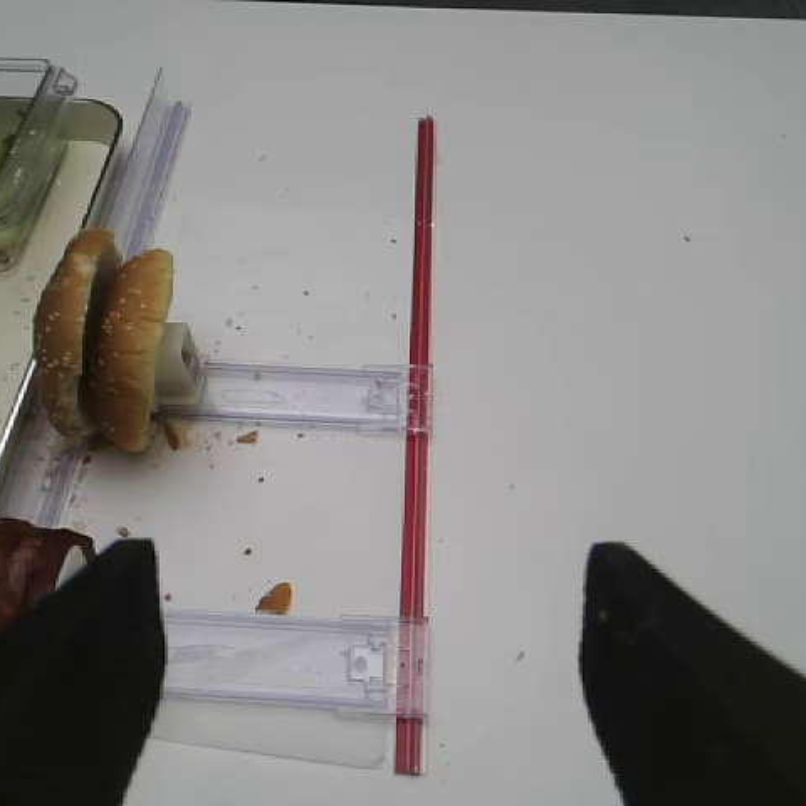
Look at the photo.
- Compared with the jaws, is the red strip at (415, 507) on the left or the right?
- Right
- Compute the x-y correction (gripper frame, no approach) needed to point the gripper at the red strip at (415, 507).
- 2.1 centimeters to the right, then 12.0 centimeters down
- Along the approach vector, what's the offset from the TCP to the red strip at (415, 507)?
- About 22.8 centimeters
